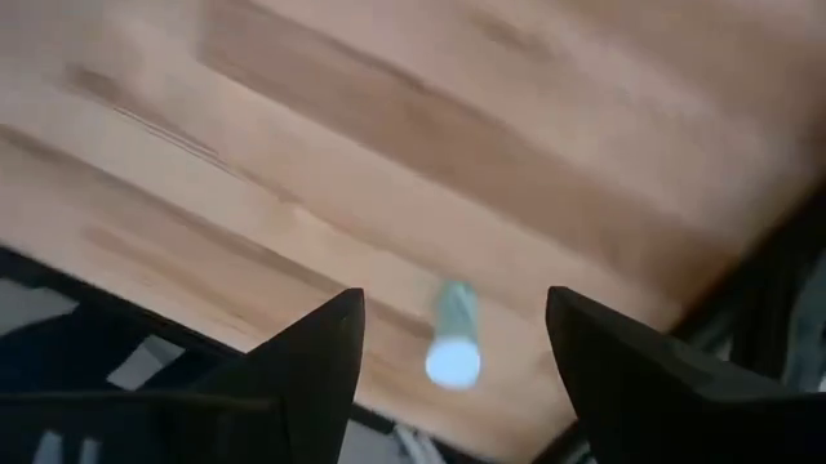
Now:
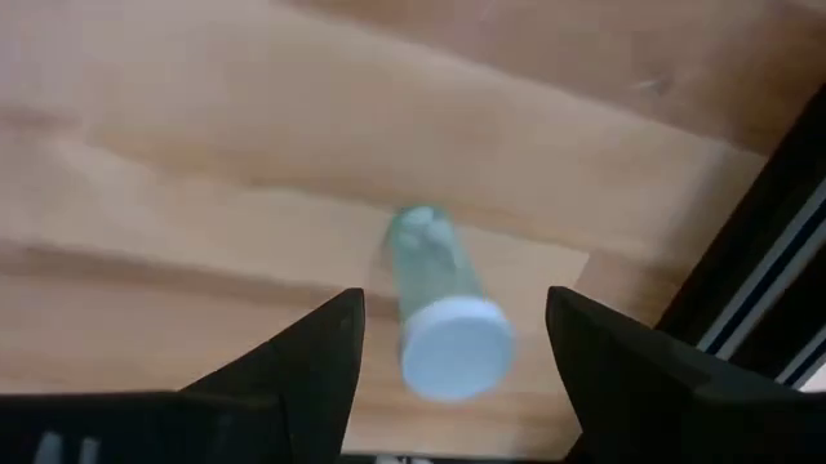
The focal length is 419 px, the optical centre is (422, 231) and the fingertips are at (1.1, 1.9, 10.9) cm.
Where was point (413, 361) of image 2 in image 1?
[433, 365]
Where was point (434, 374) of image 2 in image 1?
[445, 376]
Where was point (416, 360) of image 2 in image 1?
[434, 365]
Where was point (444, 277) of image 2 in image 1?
[462, 324]
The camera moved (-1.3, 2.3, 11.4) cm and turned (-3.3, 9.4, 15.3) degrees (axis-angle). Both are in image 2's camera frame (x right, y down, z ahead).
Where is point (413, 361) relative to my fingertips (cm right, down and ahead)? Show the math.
In image 1: (433, 365)
Lens distortion: small, but there's too little parallax to triangulate reliably
Estimated depth ≈ 9.6 cm
Right of the camera = (x - centre x) × depth / focal length = (413 - 422) × 9.6 / 419 = -0.2 cm
Down from the camera = (y - centre y) × depth / focal length = (361 - 231) × 9.6 / 419 = 3.0 cm
Offset = (right, down, depth) - fingertips = (-0.2, 3.0, 9.6) - (1.1, 1.9, 10.9) = (-1.3, 1.1, -1.3) cm
Between the fingers? yes
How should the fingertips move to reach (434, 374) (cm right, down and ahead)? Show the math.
In image 1: (445, 376)
Lens distortion: small, but there's too little parallax to triangulate reliably
Estimated depth ≈ 9.8 cm
Right of the camera = (x - centre x) × depth / focal length = (434 - 422) × 9.8 / 419 = 0.3 cm
Down from the camera = (y - centre y) × depth / focal length = (374 - 231) × 9.8 / 419 = 3.3 cm
Offset = (right, down, depth) - fingertips = (0.3, 3.3, 9.8) - (1.1, 1.9, 10.9) = (-0.8, 1.4, -1.1) cm
Between the fingers? maybe
